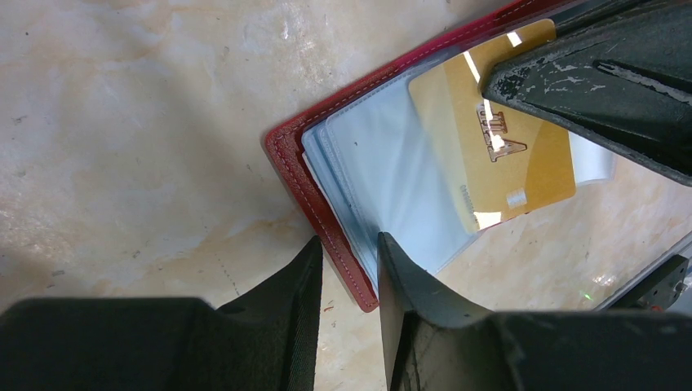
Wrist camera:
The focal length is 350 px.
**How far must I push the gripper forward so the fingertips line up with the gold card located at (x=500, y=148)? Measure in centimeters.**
around 3.0 cm

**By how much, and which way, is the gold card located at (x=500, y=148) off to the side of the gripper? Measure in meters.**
0.063 m right

